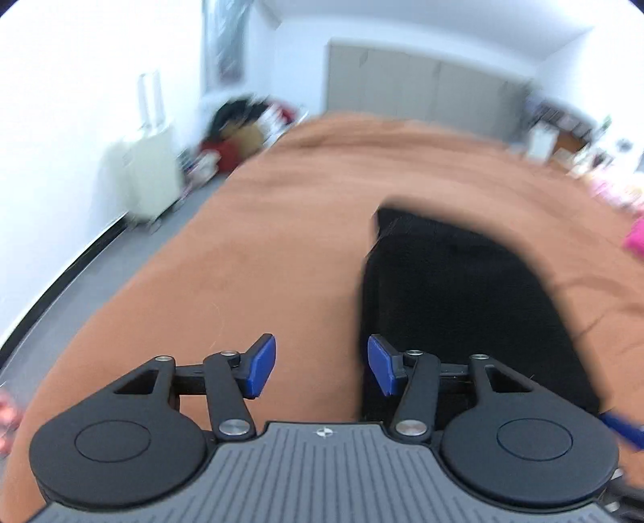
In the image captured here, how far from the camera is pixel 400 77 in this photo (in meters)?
2.85

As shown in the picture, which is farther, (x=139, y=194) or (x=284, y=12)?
(x=284, y=12)

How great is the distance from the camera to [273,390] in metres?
0.28

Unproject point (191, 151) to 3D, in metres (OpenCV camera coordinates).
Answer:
(-0.888, -0.817, 1.857)

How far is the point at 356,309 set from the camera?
1.181ft

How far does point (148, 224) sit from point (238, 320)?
4.650 ft

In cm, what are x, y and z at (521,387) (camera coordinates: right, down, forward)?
(6.1, 3.6, 7.1)

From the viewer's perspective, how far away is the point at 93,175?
1.07m

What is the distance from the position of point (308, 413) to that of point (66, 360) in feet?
1.00

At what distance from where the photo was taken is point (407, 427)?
0.06m

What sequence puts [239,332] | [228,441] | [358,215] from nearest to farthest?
[228,441] → [239,332] → [358,215]

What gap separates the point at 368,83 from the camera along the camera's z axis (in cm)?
295.5

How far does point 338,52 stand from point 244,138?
1.85 meters

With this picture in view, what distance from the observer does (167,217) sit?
5.034 feet

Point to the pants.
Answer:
[463, 302]

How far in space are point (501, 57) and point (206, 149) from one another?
3432 mm

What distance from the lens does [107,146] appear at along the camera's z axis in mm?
1102

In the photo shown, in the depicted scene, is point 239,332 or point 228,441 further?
point 239,332
